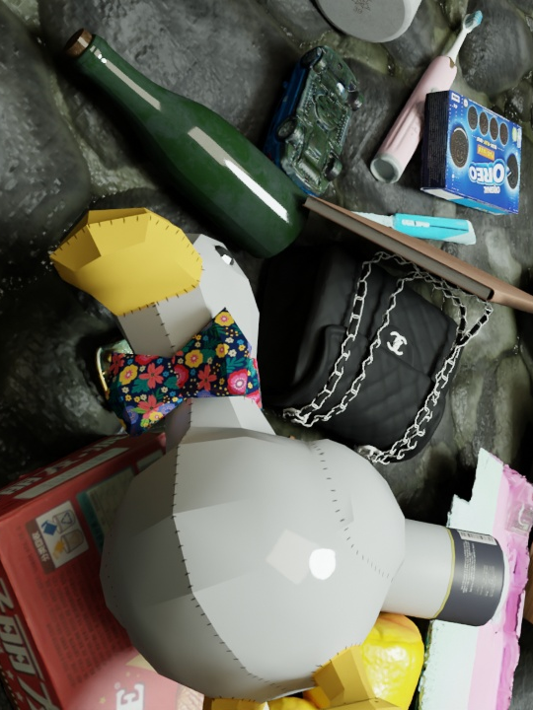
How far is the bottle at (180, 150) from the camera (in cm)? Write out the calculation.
Opposite edges: (72, 34), (293, 241)
Actual span: about 18.5 cm
Span in pixels = sqrt((293 - 72)^2 + (241 - 34)^2) = 303 px
Focal length: about 910 px
Depth = focal length * actual span / span in pixels = 910 * 18.5 / 303 = 55.6 cm
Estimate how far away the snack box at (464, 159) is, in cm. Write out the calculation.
Opposite edges: (468, 98), (468, 207)
Actual span: about 9.6 cm
Span in pixels = 207 - 98 = 109 px
Depth = focal length * actual span / span in pixels = 910 * 9.6 / 109 = 80.1 cm
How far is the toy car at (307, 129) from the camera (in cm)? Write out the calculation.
Opposite edges: (335, 52), (294, 182)
Actual span: about 9.7 cm
Span in pixels = sqrt((335 - 294)^2 + (182 - 52)^2) = 136 px
Depth = focal length * actual span / span in pixels = 910 * 9.7 / 136 = 64.9 cm
